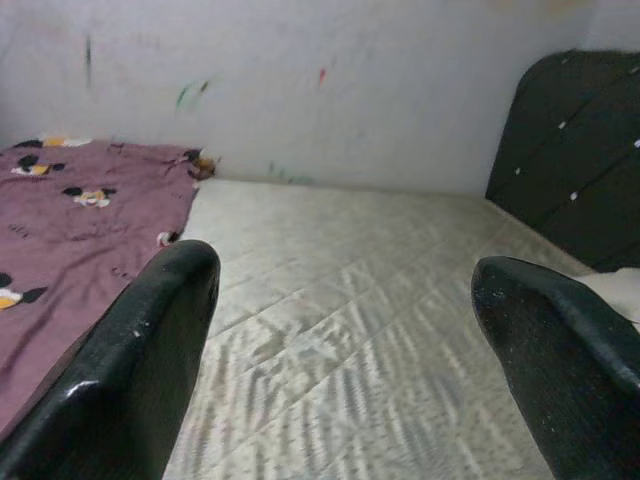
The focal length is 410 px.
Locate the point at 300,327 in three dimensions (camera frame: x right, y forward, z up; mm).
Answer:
(-37, 718, -153)

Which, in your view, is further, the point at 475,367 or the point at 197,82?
the point at 197,82

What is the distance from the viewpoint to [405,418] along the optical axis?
0.565 meters

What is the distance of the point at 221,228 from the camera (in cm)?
104.2

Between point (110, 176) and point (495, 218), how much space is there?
1.213m

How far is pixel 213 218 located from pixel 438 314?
2.069 ft

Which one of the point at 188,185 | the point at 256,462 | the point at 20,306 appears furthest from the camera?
the point at 188,185

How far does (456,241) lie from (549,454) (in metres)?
1.138

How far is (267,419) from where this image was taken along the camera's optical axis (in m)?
0.537

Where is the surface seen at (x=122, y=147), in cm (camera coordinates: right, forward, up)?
(-63.2, 129.0, 29.7)

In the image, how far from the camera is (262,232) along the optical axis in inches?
41.48

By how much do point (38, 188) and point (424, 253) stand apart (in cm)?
101.3

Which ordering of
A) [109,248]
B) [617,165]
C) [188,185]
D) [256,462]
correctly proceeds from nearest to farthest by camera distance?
1. [256,462]
2. [109,248]
3. [617,165]
4. [188,185]

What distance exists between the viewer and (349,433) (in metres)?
0.531

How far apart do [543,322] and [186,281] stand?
0.068m

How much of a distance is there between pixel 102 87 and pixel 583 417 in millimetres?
1473

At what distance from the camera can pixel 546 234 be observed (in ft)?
4.045

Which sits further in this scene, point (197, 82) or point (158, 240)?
point (197, 82)

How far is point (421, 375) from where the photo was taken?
2.126 feet

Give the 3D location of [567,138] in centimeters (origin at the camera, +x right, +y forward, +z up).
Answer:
(72.0, 117.7, 29.9)

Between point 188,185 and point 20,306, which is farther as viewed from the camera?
point 188,185

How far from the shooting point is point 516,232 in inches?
50.05

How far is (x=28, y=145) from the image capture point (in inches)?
48.40
